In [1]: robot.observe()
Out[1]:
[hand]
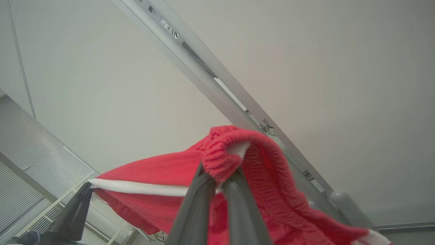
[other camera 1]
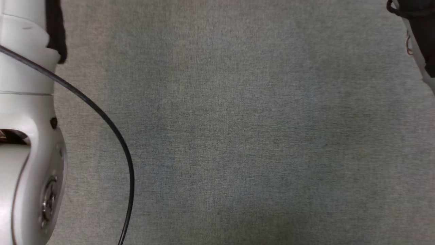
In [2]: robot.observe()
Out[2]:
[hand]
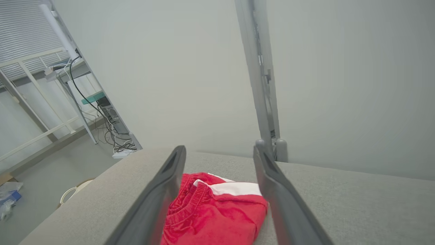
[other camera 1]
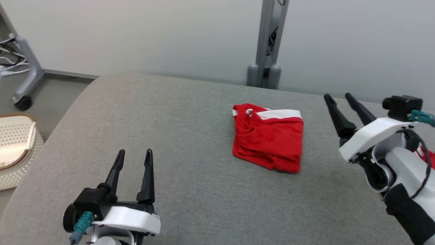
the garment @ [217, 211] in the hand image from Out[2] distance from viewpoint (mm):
260
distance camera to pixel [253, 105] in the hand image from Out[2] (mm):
573
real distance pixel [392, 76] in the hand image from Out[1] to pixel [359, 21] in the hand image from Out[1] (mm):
83
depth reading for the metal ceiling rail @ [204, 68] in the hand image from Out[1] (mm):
328
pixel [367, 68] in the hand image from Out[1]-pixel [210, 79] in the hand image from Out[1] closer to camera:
pixel [367, 68] in the hand image from Out[1]
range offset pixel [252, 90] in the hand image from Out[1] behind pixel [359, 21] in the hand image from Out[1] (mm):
115
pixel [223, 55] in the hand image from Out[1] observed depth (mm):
295
